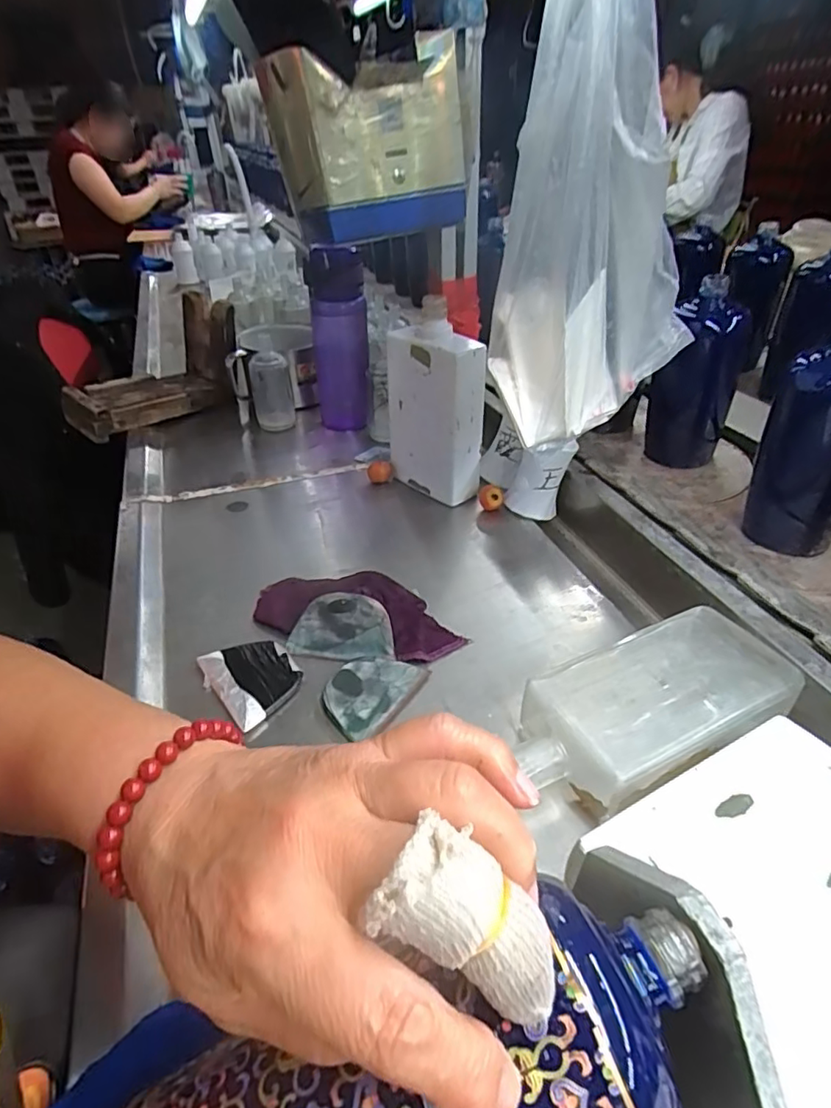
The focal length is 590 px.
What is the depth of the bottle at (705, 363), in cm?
61.3
